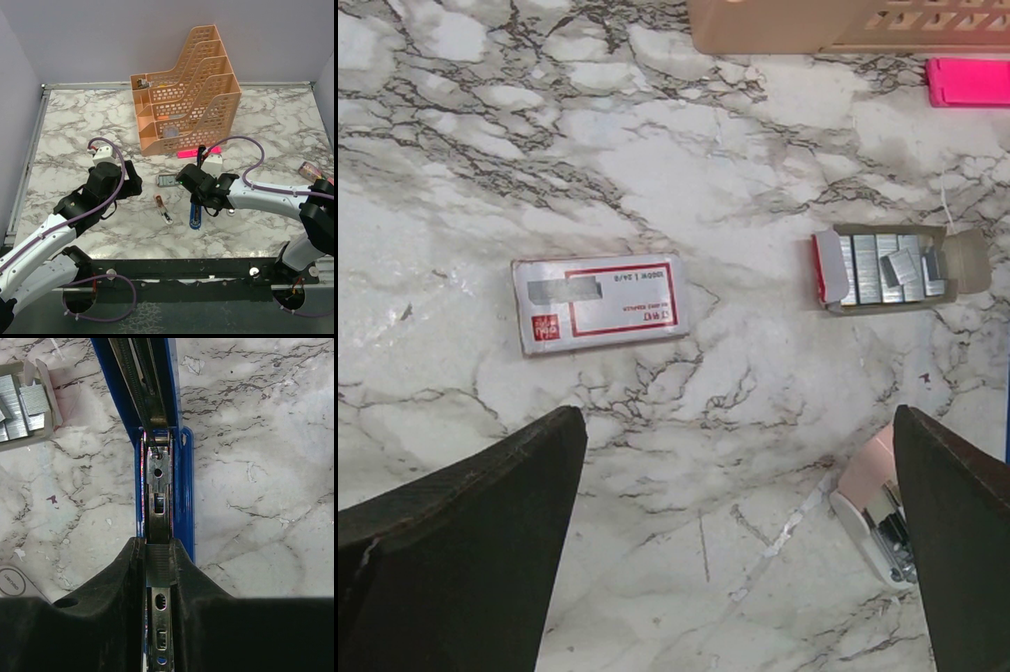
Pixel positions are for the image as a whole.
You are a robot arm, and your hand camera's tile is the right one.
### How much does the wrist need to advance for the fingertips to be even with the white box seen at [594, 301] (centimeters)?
~9.1 cm

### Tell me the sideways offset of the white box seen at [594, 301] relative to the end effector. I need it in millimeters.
left by 62 mm

